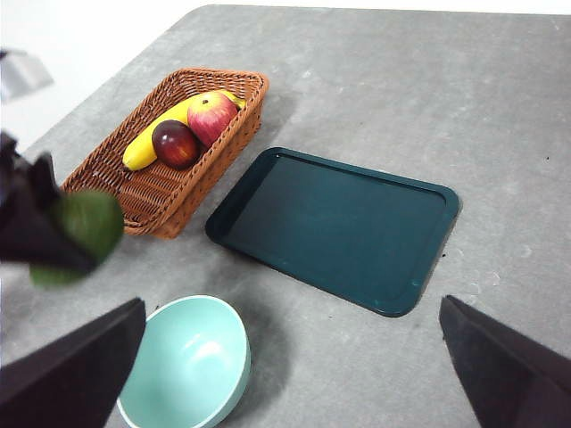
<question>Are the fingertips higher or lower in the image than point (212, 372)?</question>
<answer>higher</answer>
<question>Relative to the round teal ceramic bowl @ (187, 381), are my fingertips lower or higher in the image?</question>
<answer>higher</answer>
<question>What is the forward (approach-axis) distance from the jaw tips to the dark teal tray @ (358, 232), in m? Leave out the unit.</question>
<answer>0.302</answer>
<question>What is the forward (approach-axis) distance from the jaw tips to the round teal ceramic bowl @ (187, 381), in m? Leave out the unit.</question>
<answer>0.196</answer>
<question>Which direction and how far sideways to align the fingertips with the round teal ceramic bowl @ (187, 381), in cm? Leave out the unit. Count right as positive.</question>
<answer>-10.0</answer>
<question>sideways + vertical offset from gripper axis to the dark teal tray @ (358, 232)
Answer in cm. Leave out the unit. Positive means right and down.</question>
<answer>7.2, 10.9</answer>
